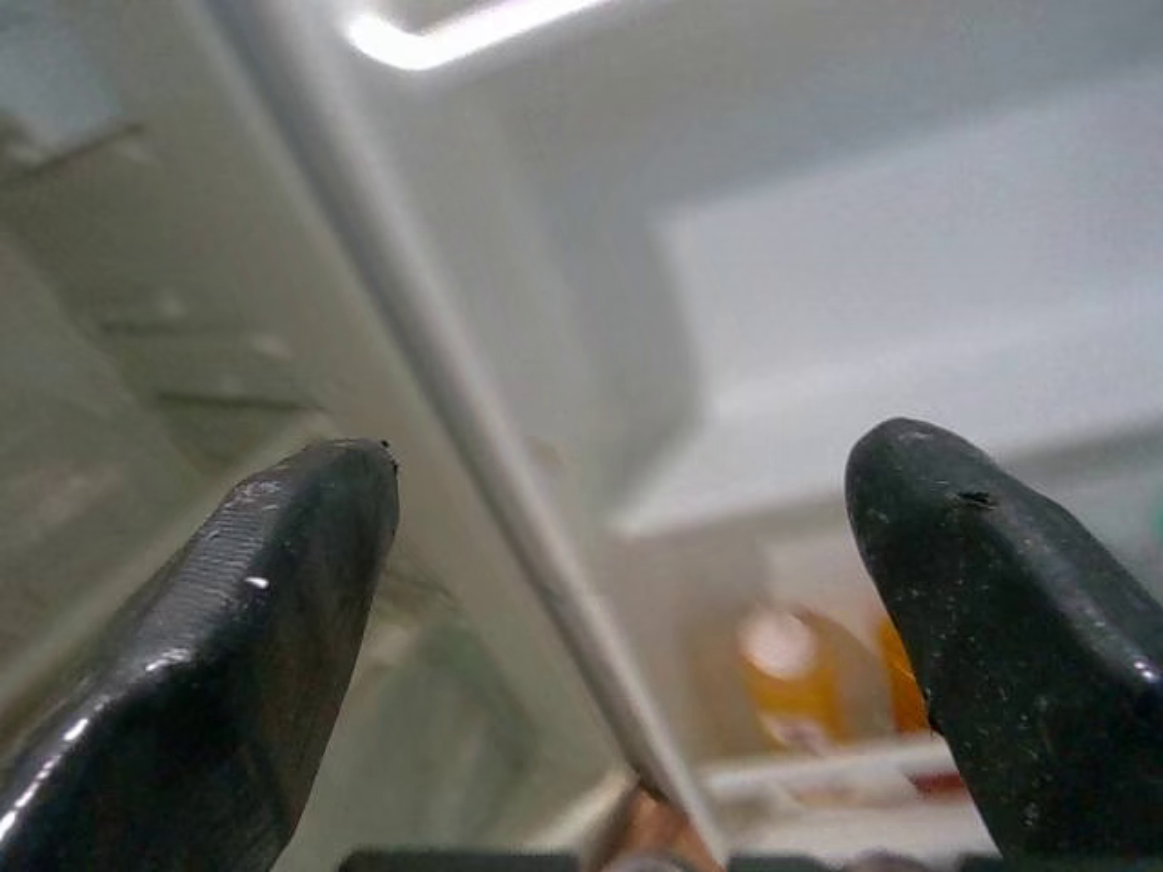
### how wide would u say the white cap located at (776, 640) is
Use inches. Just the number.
1.8

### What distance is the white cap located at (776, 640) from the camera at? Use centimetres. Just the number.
45.1

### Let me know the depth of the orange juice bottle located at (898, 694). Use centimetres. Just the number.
45.8

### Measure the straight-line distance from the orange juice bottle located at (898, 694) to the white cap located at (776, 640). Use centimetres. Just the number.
8.6

